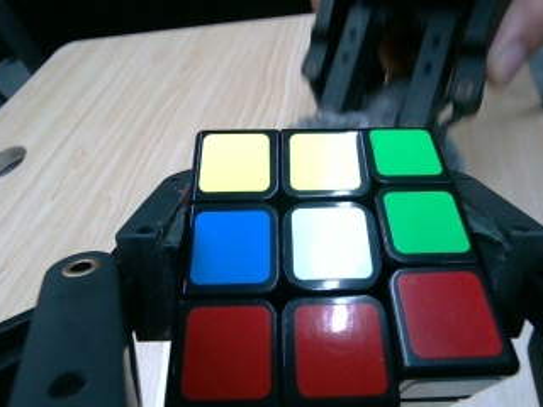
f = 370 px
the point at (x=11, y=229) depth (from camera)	338 mm
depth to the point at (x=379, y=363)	63 mm
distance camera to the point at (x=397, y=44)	174 mm
